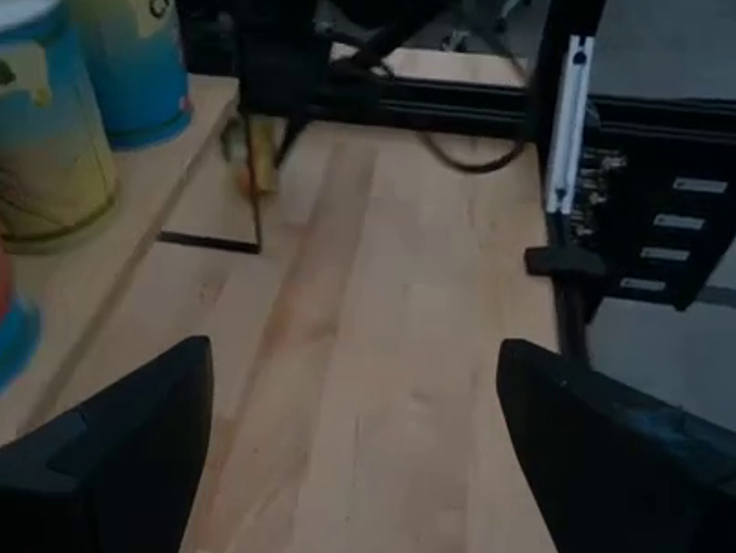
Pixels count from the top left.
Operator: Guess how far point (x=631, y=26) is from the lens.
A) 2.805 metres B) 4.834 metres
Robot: A
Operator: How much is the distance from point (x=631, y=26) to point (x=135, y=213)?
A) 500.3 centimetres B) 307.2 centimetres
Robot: B
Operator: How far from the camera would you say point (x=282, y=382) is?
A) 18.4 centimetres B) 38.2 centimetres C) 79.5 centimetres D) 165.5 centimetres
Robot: B
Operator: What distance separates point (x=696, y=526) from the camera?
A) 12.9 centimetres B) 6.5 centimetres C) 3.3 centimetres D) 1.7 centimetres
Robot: B
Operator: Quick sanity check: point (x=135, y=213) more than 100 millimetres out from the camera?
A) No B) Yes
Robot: B
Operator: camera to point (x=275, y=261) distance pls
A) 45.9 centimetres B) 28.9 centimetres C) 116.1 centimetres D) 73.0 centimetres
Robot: A
